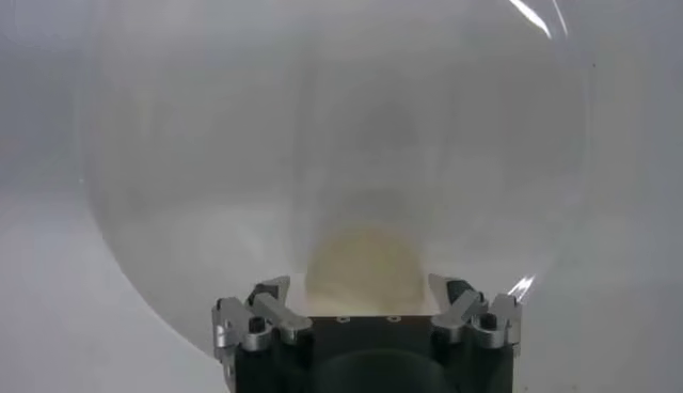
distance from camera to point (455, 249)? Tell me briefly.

Point (455, 249) appears at a camera distance of 234 millimeters.

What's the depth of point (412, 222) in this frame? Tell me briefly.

Looking through the camera, point (412, 222) is about 232 millimeters away.

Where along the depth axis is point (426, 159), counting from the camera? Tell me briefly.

Point (426, 159) is at a depth of 226 millimeters.

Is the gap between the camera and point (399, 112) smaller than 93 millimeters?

no

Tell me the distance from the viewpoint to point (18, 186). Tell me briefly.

The z-distance from the camera to point (18, 186) is 211 millimeters.

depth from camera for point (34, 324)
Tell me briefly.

The range from the camera to point (34, 324) is 219 millimeters.

